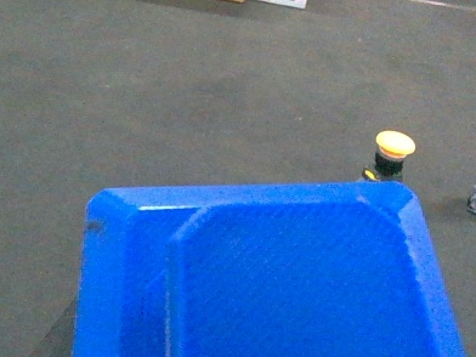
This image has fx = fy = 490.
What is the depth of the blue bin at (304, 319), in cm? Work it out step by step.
Actual size ~ 4.9 cm
Edge pixels: (78, 319), (453, 319)
Size in the image = 453 - 78 = 375 px
Distance = focal length * actual size / size in the image = 490 * 4.9 / 375 = 6.4 cm
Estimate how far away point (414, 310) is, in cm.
6.3
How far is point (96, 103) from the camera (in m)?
0.689
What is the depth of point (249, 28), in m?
1.034
